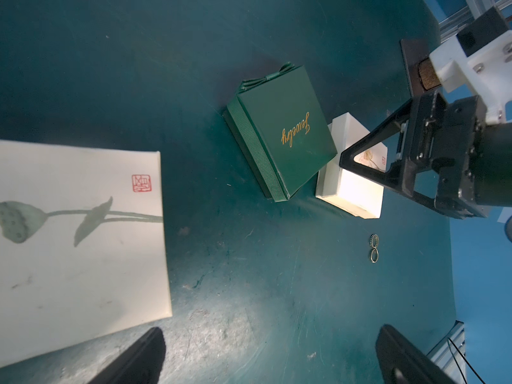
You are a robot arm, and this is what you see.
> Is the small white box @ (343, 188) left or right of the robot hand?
right
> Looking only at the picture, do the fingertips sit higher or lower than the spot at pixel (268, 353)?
higher
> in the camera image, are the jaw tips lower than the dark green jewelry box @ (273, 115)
yes
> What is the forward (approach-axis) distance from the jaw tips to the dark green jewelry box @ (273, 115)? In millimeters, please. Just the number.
118
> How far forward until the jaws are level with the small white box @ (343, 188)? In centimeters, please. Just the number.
14.1
